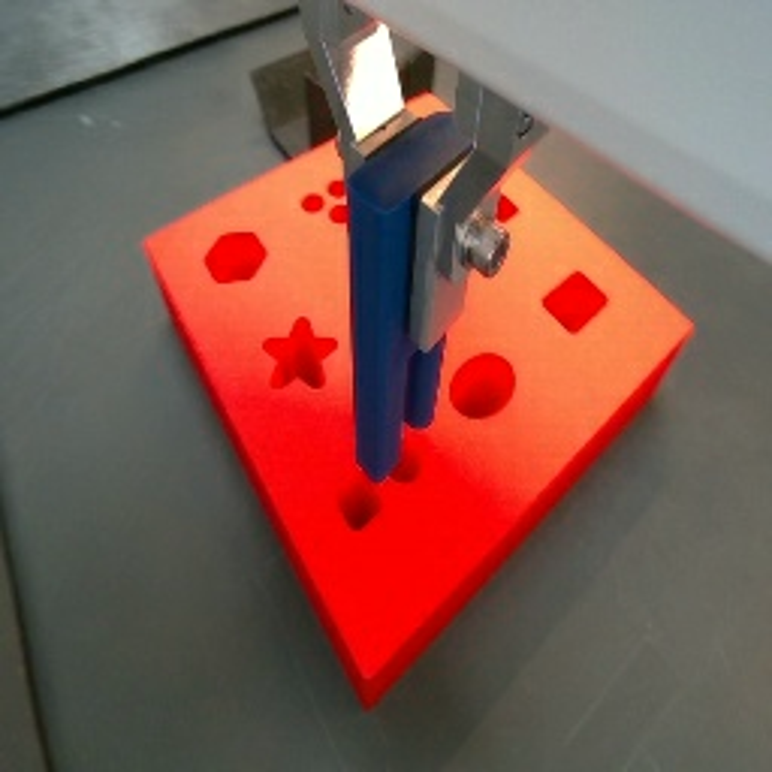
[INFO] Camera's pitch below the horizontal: 53°
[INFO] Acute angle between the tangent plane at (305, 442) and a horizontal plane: 2°
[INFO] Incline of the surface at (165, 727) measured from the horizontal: 0°
